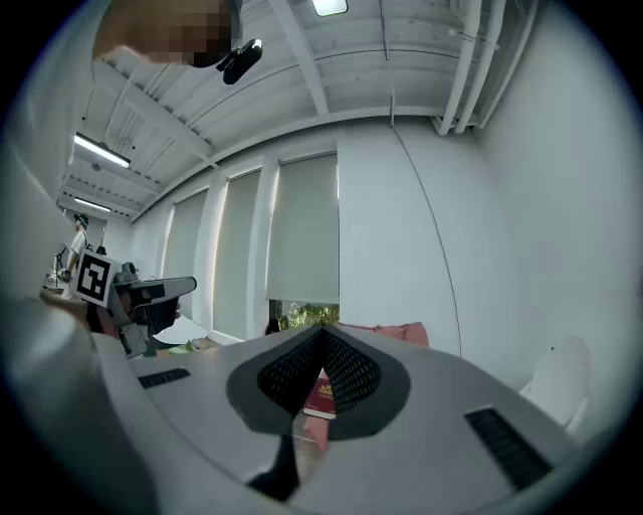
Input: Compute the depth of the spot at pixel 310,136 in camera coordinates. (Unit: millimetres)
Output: 1503 mm from the camera.
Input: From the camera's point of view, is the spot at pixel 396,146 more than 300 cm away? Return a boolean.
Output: False
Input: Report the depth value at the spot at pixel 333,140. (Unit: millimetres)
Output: 1457 mm.
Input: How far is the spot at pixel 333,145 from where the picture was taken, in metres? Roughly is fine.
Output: About 1.52 m.
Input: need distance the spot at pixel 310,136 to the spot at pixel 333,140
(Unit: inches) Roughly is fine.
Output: 11 in
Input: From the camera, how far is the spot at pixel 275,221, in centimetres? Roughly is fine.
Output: Close to 163 cm.
